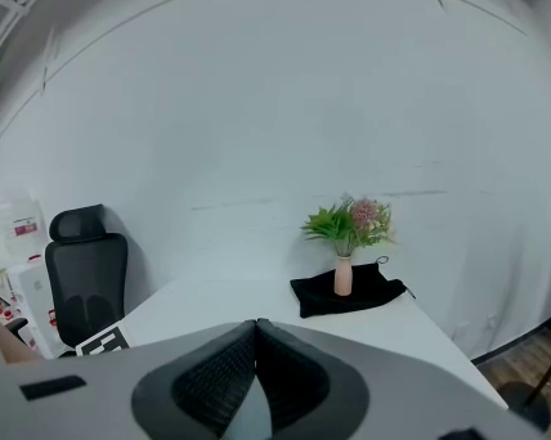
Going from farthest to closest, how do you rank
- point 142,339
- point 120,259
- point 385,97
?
point 120,259
point 385,97
point 142,339

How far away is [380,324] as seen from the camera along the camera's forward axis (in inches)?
16.80

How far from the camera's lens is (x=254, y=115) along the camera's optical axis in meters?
0.637

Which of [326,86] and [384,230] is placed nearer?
[384,230]

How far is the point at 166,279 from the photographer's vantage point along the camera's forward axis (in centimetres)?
75.8

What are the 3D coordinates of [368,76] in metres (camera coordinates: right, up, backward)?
(0.348, 0.523, -0.591)

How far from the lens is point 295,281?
691 millimetres

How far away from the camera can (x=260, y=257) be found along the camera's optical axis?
715mm

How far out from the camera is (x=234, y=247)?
71.4 cm

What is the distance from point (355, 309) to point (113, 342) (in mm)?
674

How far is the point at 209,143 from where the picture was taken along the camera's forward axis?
0.660 m

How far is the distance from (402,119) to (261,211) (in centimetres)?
62.1

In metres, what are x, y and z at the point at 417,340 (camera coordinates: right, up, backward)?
(0.326, -0.268, -0.347)

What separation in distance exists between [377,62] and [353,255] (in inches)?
28.96

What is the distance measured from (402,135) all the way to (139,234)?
1122mm

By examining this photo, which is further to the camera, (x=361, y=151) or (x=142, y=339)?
(x=361, y=151)

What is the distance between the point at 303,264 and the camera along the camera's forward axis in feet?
2.327

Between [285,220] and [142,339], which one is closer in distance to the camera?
[142,339]

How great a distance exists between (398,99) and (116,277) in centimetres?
132.5

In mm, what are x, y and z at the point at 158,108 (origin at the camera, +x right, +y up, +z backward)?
(-463, 456, -647)

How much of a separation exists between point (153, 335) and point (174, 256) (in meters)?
0.366

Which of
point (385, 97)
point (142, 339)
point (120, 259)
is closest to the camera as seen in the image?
point (142, 339)

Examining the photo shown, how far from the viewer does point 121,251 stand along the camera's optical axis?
68.1 centimetres
